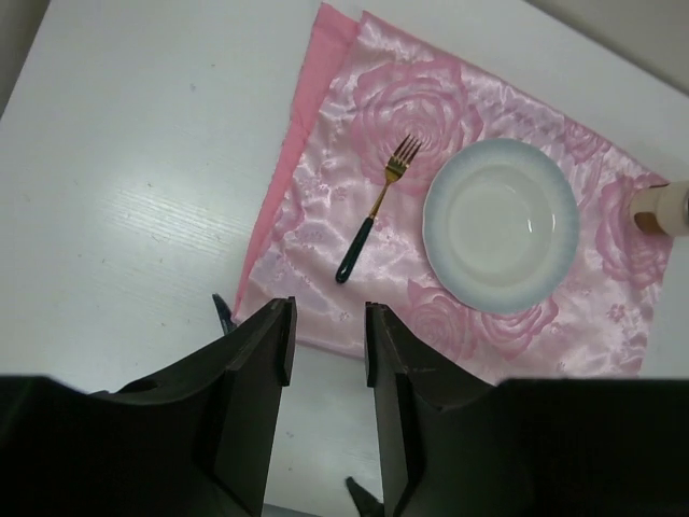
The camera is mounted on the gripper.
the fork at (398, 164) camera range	503 mm.
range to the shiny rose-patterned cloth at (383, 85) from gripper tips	410 mm.
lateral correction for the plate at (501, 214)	Right.
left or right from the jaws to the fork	Right.
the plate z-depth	537 mm.
